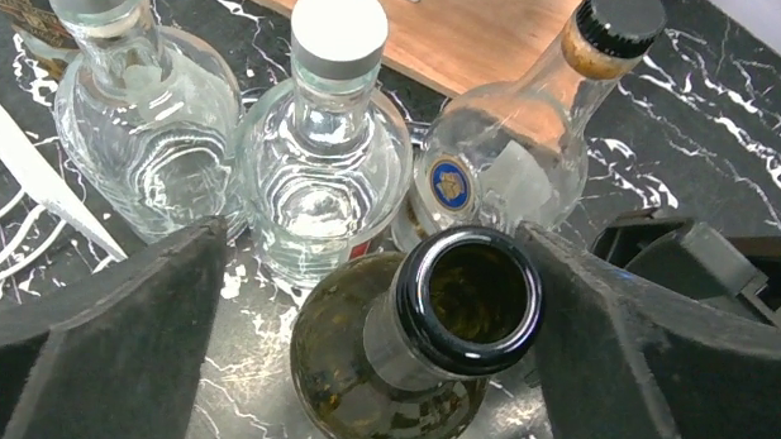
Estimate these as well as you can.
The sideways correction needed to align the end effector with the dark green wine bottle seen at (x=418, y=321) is 1.0 cm right.
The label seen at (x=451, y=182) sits 13.3 cm from the gripper's fingertips.
